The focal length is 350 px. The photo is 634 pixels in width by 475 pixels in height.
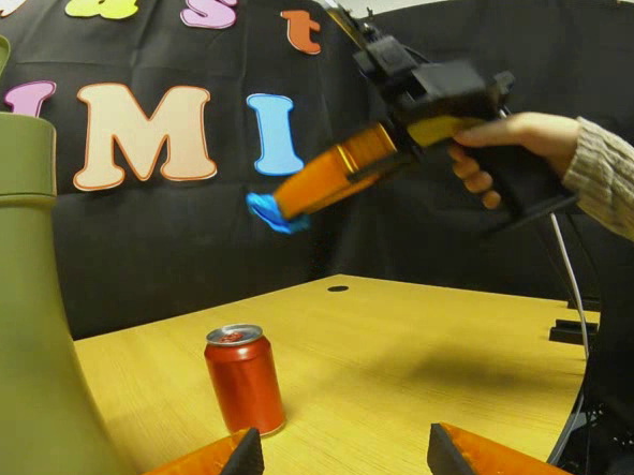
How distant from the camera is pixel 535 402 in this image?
0.794ft

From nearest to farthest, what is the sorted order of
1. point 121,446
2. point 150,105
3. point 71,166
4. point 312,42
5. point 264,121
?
1. point 121,446
2. point 71,166
3. point 150,105
4. point 264,121
5. point 312,42

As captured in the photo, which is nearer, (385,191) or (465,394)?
(465,394)

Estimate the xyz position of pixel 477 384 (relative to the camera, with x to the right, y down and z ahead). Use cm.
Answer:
(17.1, 17.3, 30.3)

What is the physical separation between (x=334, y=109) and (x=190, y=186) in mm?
568

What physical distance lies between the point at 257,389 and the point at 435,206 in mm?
860

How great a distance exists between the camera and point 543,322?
0.45 meters

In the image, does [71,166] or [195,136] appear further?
[195,136]

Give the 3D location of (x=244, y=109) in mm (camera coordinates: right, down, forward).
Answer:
(-194, -387, 841)

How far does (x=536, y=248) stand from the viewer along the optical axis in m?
0.79

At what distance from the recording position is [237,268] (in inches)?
31.70

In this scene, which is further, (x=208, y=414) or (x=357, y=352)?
(x=357, y=352)

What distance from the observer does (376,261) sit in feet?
3.70

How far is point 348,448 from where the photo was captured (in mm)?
225

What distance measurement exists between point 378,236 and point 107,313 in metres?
0.82

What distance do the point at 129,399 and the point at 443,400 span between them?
0.36m

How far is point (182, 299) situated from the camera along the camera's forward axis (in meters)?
0.71

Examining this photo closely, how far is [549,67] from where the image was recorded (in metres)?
0.74

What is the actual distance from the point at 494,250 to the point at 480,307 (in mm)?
358

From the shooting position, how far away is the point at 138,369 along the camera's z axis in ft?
1.36

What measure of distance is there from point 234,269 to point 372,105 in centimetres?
79.8

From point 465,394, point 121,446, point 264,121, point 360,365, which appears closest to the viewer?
point 121,446

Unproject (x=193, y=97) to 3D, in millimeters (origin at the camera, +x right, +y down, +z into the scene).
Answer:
(-303, -400, 745)
